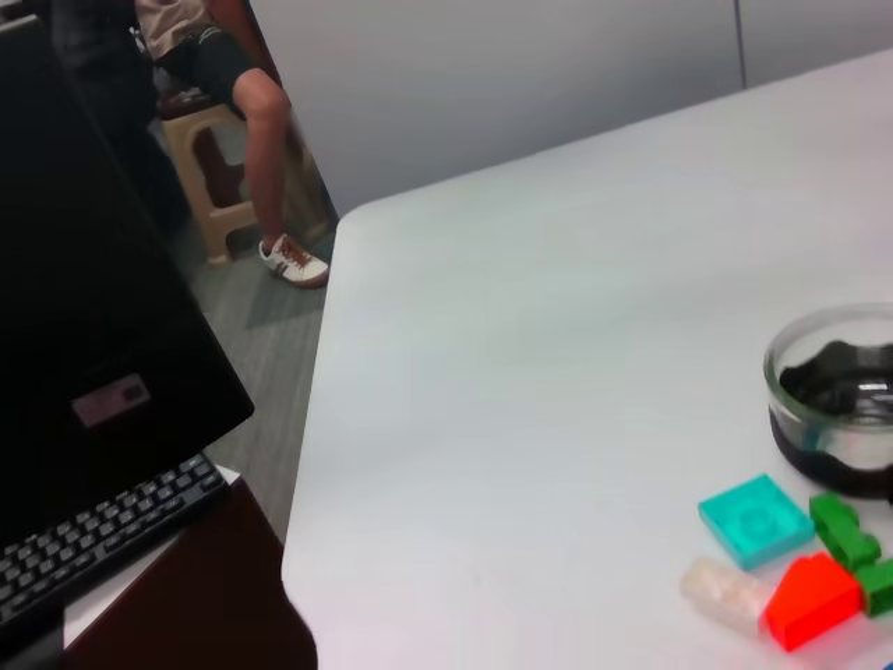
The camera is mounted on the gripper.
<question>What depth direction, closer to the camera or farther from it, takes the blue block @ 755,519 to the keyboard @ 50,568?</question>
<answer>Farther.</answer>
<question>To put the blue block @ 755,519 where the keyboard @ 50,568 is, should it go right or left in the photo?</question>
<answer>Left.</answer>
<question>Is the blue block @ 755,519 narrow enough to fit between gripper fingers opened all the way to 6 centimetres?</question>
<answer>Yes.</answer>
